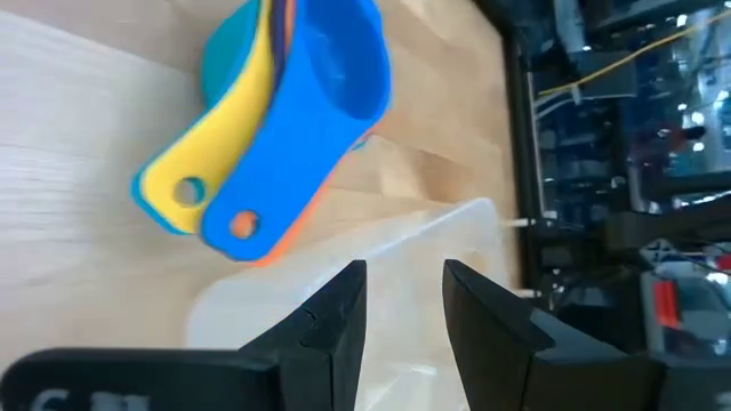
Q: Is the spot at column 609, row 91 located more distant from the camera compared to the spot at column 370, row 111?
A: yes
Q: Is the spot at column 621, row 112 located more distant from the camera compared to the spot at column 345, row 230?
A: yes
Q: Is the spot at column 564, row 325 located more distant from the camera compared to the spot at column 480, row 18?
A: no
